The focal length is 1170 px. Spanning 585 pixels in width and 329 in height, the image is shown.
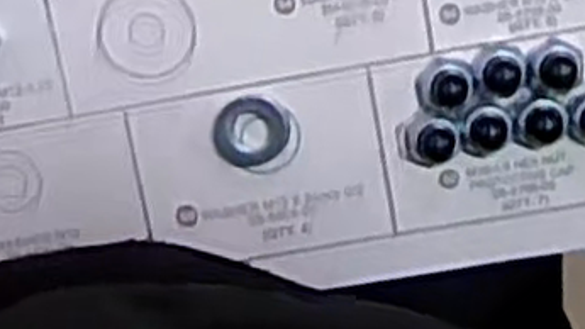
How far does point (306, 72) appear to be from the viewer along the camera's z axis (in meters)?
0.37

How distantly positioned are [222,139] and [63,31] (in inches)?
2.42

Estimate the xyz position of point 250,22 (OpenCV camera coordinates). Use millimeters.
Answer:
(-14, -45, 370)

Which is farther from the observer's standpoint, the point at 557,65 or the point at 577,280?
the point at 577,280

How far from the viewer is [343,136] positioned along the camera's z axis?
380 millimetres

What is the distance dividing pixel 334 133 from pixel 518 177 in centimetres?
6.2

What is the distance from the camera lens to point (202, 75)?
374 mm

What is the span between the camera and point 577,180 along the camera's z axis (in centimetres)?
38.2

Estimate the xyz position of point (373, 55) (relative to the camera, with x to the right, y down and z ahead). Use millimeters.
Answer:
(26, -35, 373)

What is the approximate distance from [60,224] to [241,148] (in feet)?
0.22

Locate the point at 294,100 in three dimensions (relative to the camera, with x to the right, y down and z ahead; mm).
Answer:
(1, -21, 377)

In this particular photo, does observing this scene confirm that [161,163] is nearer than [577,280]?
Yes

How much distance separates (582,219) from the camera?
1.265ft

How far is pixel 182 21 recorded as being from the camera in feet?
1.21

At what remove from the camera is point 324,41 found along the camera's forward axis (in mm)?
372

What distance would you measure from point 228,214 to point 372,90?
0.06 meters

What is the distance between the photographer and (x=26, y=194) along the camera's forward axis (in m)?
0.38

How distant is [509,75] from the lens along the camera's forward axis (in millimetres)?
360

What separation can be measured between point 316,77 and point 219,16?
37mm

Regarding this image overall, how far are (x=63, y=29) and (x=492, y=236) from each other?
0.511ft

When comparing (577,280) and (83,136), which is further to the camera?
(577,280)
